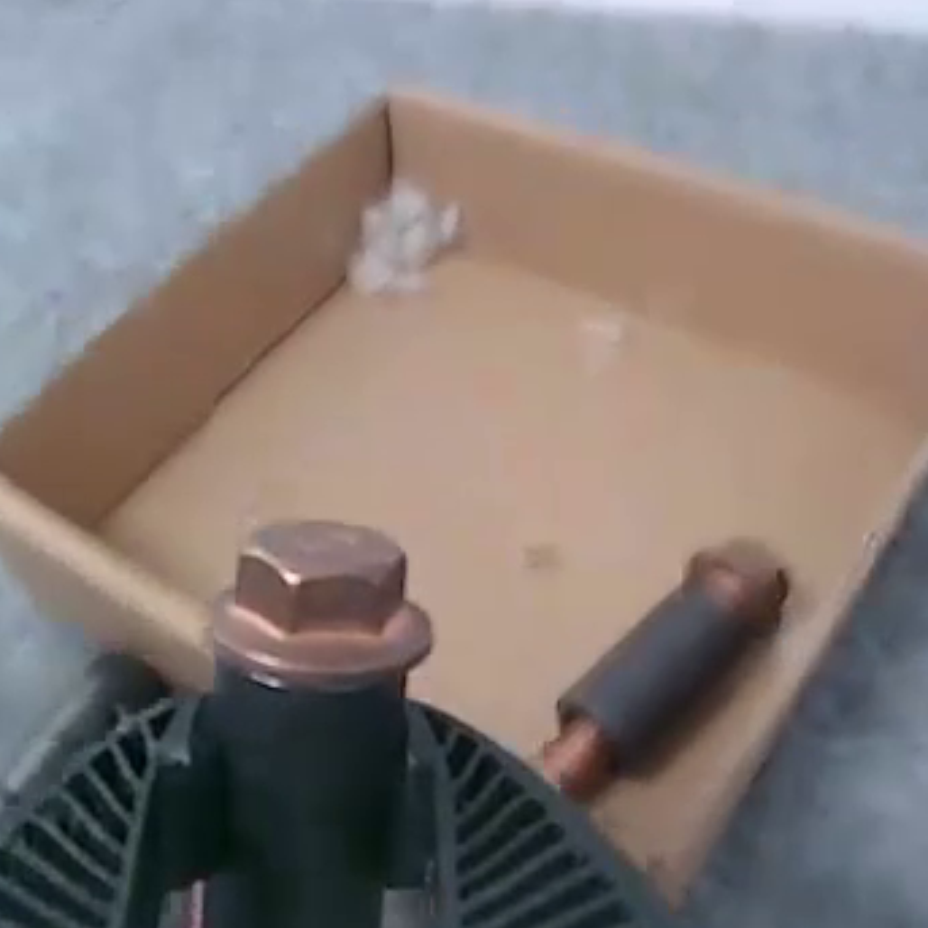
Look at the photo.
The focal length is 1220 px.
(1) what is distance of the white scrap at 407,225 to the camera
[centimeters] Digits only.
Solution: 31.9
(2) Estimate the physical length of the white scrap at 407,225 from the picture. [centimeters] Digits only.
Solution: 2.9
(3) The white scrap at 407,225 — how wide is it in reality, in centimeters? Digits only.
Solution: 2.0
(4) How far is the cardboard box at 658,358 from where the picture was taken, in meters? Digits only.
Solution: 0.294
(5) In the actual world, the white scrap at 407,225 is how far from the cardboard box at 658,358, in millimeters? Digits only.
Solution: 75
